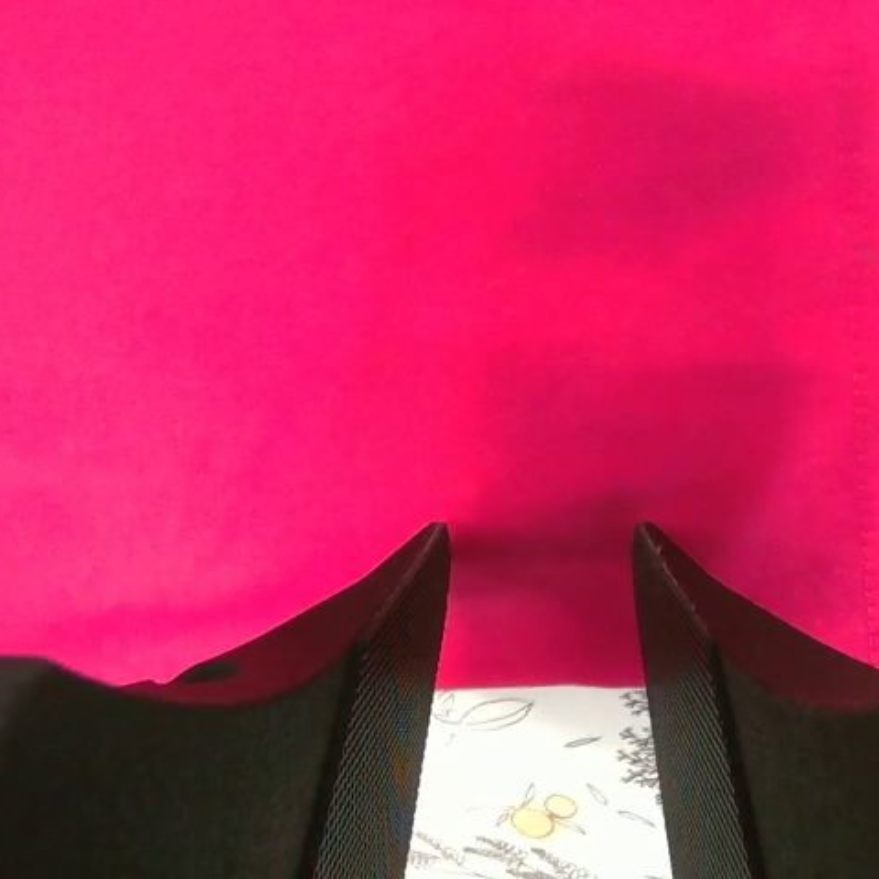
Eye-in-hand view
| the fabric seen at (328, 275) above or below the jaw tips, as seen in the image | above |
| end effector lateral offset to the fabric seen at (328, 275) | left 4.2 cm |
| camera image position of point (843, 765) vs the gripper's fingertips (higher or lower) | lower |
